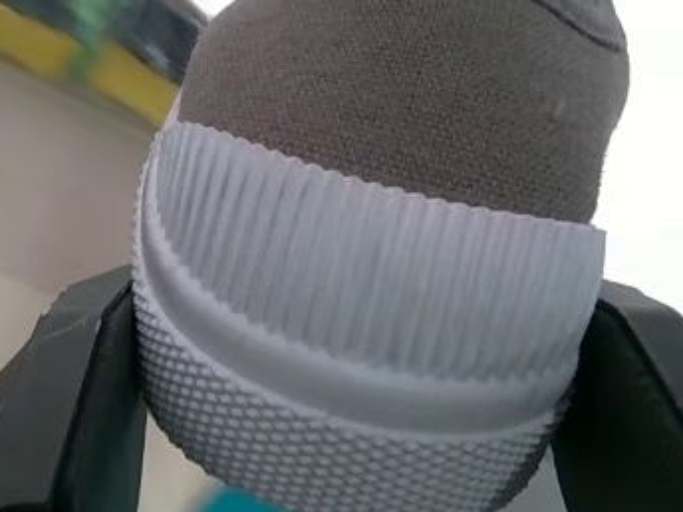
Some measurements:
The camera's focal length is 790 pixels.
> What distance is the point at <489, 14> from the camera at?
8.0cm.
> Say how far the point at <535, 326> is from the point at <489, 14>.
3.2cm.
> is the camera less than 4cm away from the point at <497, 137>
No.
